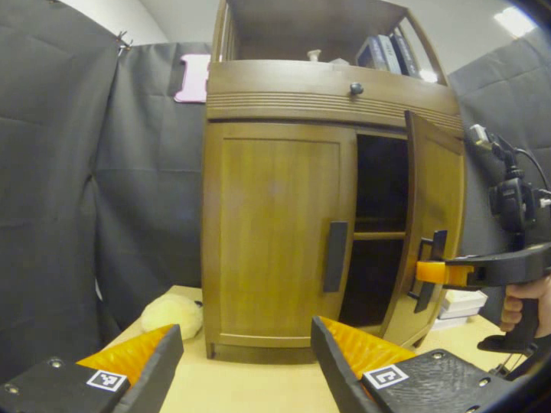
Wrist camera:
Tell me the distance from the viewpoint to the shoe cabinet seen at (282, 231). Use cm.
43 cm
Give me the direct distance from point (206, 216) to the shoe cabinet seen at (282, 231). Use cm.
14 cm
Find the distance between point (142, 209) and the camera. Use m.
0.91 m
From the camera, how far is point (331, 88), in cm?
41 cm
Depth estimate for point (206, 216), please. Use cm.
42 cm
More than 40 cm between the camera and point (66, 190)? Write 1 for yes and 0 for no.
1
